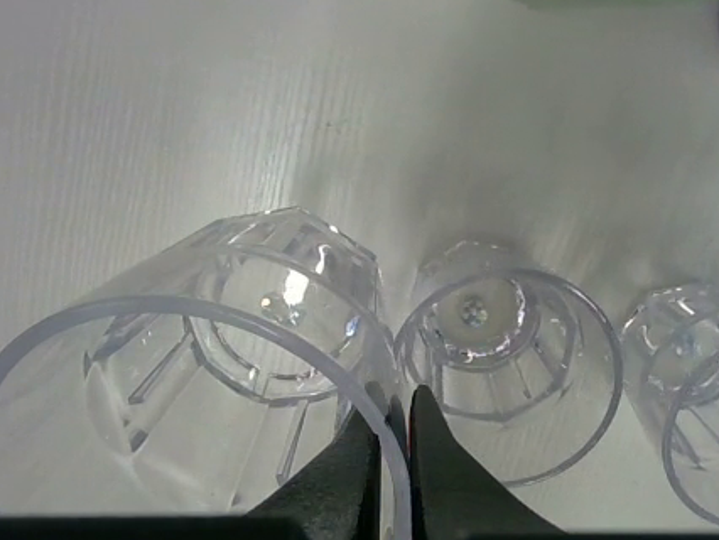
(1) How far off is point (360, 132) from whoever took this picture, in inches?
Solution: approximately 11.7in
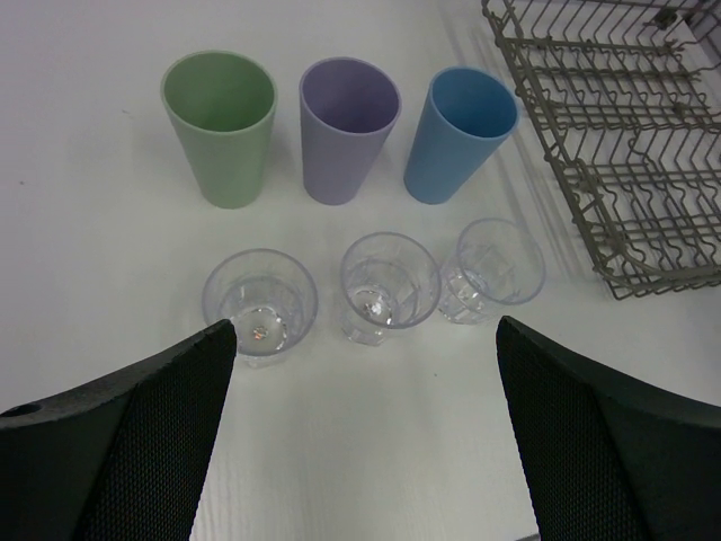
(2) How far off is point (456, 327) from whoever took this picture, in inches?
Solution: approximately 17.5in
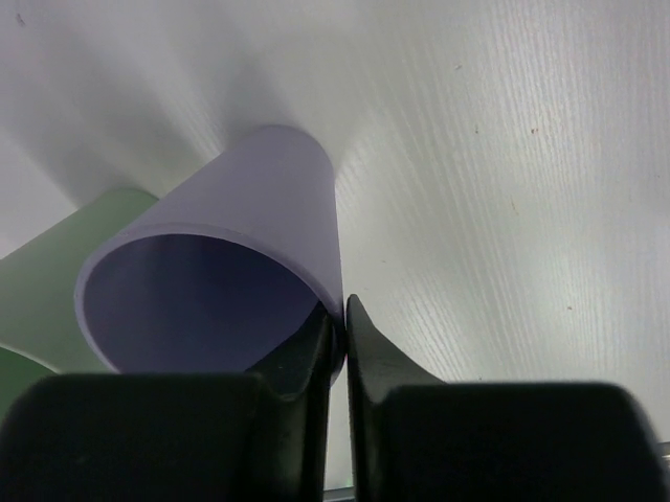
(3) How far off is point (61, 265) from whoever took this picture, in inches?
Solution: approximately 6.9in
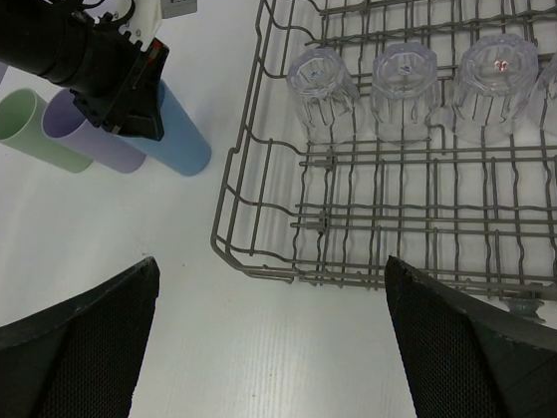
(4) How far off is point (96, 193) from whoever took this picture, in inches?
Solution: approximately 23.7in
